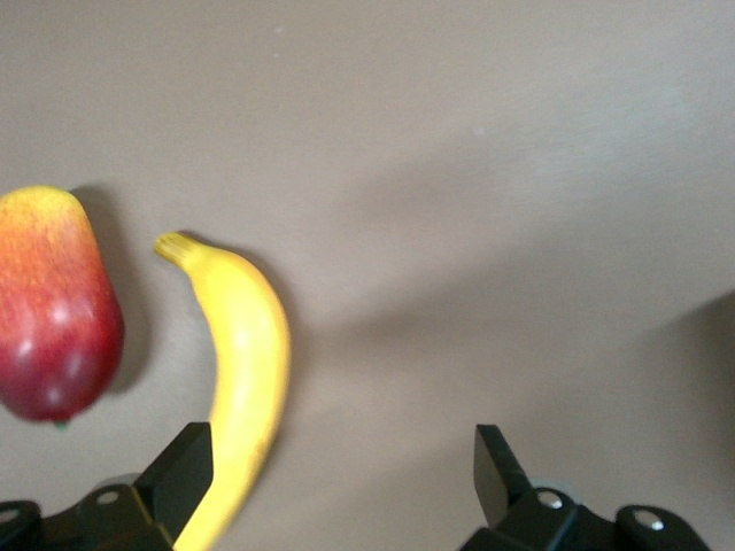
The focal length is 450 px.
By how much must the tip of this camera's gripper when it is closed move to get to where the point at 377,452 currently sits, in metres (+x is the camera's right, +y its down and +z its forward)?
(0.014, 0.041, 0.102)

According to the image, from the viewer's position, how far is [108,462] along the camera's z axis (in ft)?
0.867

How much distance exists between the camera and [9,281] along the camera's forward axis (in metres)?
0.205

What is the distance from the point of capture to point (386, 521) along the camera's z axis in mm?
268

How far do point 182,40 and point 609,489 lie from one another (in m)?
0.368

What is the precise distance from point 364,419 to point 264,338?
0.272ft

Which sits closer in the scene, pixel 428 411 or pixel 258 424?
pixel 258 424

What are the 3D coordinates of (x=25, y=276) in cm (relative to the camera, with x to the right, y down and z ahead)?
(-16.2, -0.2, 20.7)

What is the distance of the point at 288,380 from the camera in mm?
264

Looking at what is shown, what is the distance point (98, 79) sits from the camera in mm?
254

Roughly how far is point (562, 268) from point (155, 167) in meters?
0.245

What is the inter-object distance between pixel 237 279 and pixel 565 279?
0.616 ft

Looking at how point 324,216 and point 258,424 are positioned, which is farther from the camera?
point 324,216

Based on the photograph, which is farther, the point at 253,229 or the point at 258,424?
the point at 253,229

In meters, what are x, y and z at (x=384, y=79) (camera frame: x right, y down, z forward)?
(0.008, -0.116, 0.257)

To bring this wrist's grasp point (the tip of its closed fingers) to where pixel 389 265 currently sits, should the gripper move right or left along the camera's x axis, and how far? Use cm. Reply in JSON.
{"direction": "right", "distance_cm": 2.1}

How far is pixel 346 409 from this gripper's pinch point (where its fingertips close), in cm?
10.2

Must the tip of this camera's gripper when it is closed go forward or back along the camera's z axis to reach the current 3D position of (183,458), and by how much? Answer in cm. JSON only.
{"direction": "back", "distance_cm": 3.7}

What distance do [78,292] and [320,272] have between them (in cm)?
12.3

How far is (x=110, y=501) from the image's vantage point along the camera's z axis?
0.337 feet

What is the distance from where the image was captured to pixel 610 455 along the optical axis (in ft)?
0.880

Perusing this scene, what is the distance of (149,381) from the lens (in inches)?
10.34

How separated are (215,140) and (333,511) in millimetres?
231

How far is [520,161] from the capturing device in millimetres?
260

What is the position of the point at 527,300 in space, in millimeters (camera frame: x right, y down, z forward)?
(93, 12, 263)
